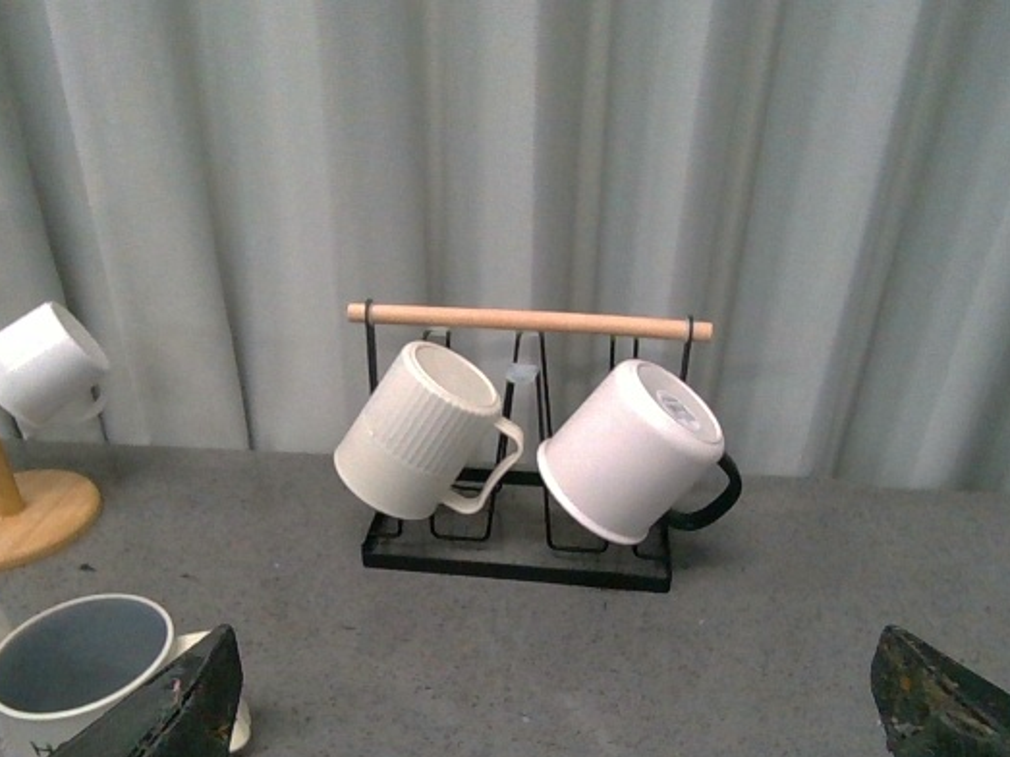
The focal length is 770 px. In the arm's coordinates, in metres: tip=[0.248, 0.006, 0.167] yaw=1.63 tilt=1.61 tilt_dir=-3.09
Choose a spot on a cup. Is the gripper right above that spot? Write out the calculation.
Cup: at (435, 406)
Going straight down, the gripper lands: below the image
Error right in the image: about -0.037 m
Error up in the image: about 0.365 m
Image right, in the arm's axes = (cos(yaw), sin(yaw)) = (cos(1.63), sin(1.63)) = (-0.059, 0.998)
Image up, in the arm's axes = (-sin(yaw), cos(yaw)) = (-0.998, -0.059)
Move = error right * image right + error up * image up = -0.037 * (-0.059, 0.998) + 0.365 * (-0.998, -0.059) = (-0.362, -0.058) m
New position = tip + move = (0.248, 0.006) + (-0.362, -0.058) = (-0.114, -0.052) m
Length of the move = sqrt((-0.362)^2 + (-0.058)^2) = 0.367 m
Lined up (within 0.02 m)? 0.367 >= 0.02, so no
